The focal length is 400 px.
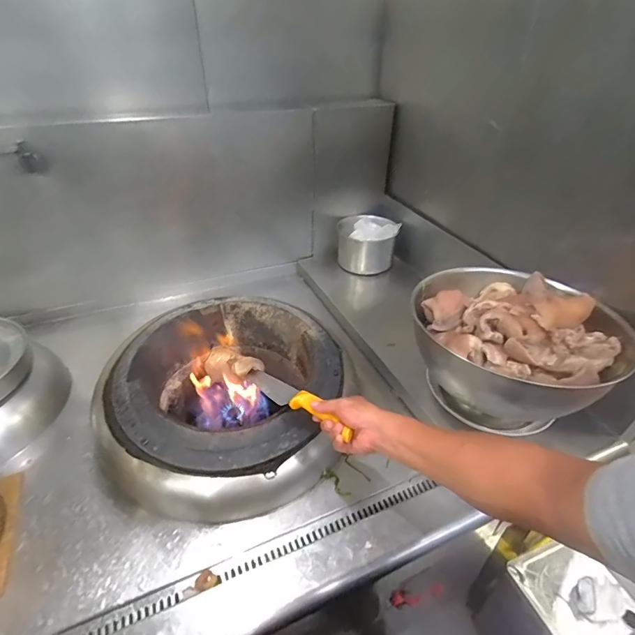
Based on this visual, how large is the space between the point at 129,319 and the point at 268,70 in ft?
2.562

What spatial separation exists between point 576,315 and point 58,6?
1.404 metres

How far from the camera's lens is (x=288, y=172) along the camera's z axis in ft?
3.908

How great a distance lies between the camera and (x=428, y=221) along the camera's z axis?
1.160m

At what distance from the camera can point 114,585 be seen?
632 mm

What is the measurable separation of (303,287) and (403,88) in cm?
67.1

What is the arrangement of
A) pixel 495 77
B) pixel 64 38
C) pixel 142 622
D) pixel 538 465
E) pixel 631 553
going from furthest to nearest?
pixel 64 38 → pixel 495 77 → pixel 142 622 → pixel 538 465 → pixel 631 553

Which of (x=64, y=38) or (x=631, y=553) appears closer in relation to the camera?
(x=631, y=553)

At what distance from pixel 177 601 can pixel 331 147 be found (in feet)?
3.522

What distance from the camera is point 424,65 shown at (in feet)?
3.356

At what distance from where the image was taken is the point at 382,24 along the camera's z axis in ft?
3.519

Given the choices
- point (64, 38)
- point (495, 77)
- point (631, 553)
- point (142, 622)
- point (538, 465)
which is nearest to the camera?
point (631, 553)

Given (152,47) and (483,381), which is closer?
(483,381)

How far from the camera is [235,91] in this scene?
105.8 cm

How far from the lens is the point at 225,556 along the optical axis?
2.163 feet

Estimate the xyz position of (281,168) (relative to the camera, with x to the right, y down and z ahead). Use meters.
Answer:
(-0.108, -0.446, 1.187)

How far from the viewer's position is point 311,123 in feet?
3.466

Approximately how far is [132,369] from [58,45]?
93.1 cm

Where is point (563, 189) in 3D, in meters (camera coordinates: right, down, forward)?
(0.488, -0.254, 0.786)

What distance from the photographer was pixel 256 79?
3.325 feet

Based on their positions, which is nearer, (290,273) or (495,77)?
(495,77)

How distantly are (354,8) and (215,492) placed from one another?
4.284 ft

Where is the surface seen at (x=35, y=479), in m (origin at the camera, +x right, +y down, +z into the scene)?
(-0.537, 0.309, 0.753)
